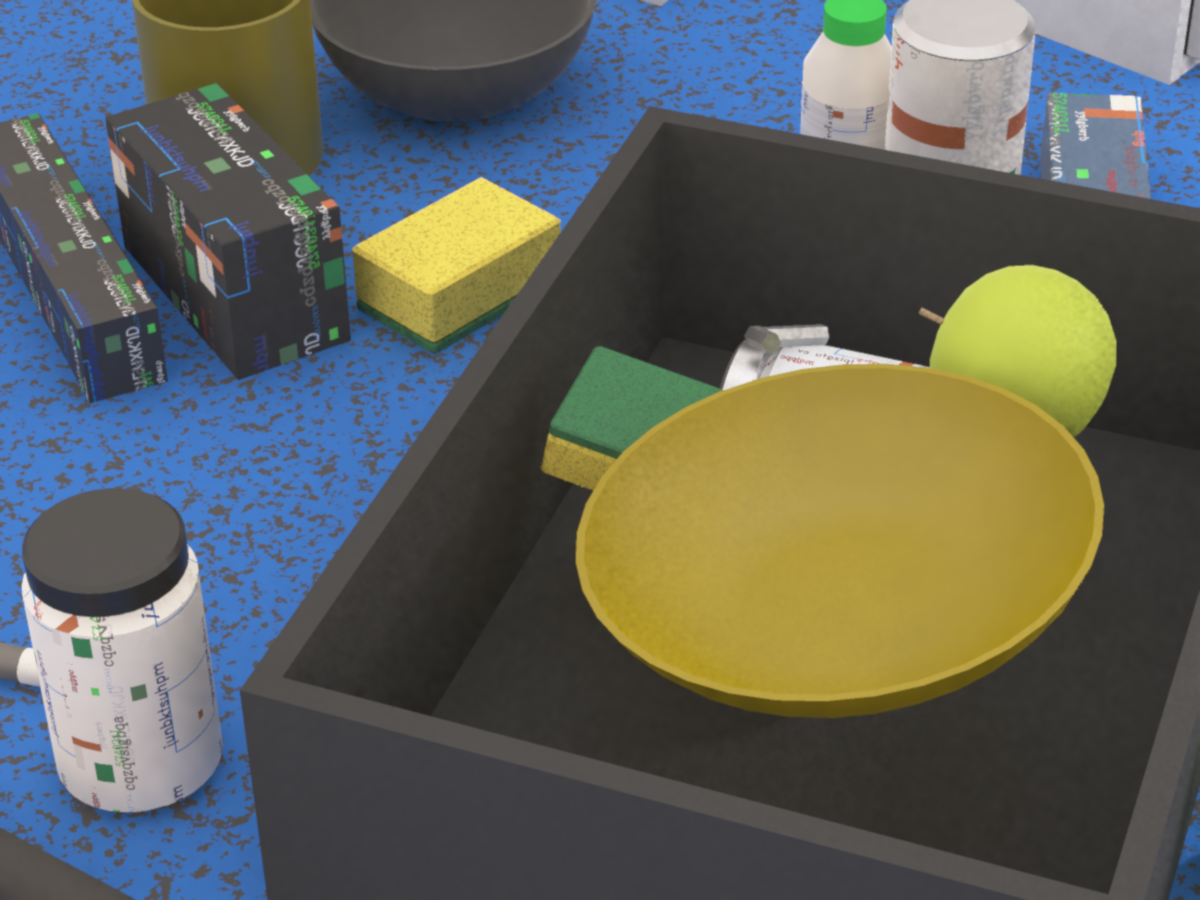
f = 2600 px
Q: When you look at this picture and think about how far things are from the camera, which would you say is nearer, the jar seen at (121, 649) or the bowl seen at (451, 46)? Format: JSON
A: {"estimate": "jar"}
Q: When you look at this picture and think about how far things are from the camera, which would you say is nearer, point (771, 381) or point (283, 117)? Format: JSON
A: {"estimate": "point (771, 381)"}
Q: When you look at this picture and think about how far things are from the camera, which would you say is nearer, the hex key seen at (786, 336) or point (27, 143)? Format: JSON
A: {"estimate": "hex key seen at (786, 336)"}
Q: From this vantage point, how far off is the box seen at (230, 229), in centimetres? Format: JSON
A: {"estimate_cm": 116.3}
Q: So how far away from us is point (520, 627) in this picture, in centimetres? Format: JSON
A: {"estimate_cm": 106.2}
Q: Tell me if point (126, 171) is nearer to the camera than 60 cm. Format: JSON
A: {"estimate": false}
